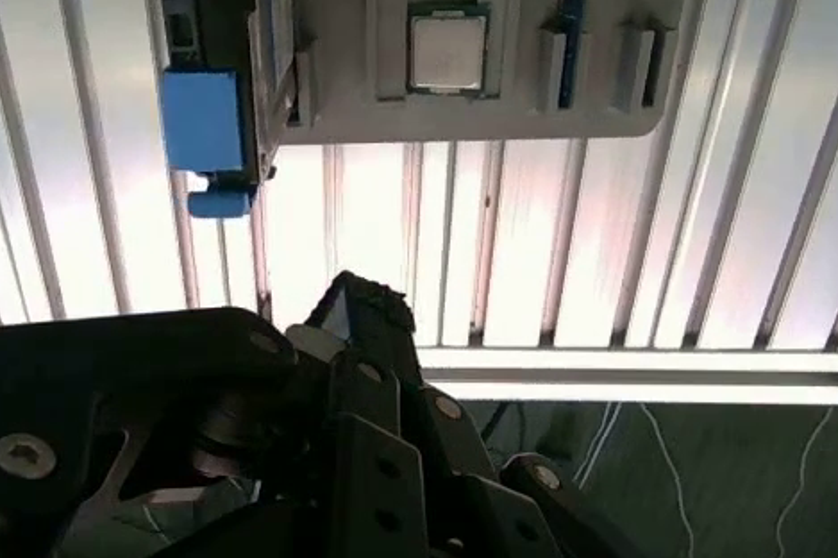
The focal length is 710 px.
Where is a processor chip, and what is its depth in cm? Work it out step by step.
Pixel: (447, 47)
Edge pixels: (449, 4), (449, 93)
Size in the image = 93 - 4 = 89 px
Actual size ~ 3.7 cm
Depth = focal length * actual size / size in the image = 710 * 3.7 / 89 = 29.5 cm
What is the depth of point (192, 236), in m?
0.38
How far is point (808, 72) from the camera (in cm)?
32.3
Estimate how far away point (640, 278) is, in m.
0.38
